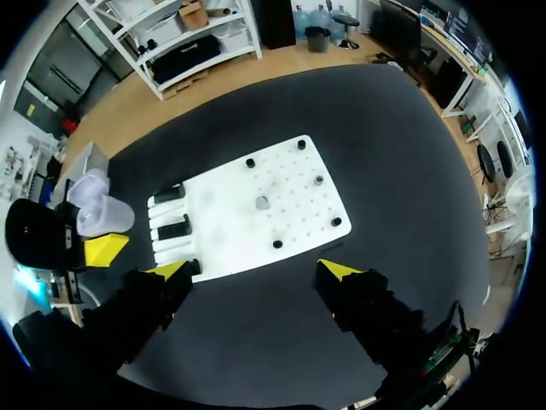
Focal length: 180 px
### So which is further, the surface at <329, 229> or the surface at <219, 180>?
the surface at <219, 180>

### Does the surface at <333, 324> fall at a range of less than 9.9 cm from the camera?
no

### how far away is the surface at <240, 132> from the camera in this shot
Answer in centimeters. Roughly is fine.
29 cm

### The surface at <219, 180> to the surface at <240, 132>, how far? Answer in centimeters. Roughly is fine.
9 cm

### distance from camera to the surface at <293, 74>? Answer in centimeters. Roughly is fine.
32 cm

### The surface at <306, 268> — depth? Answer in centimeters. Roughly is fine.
22 cm

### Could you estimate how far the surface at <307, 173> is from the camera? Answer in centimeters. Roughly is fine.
24 cm

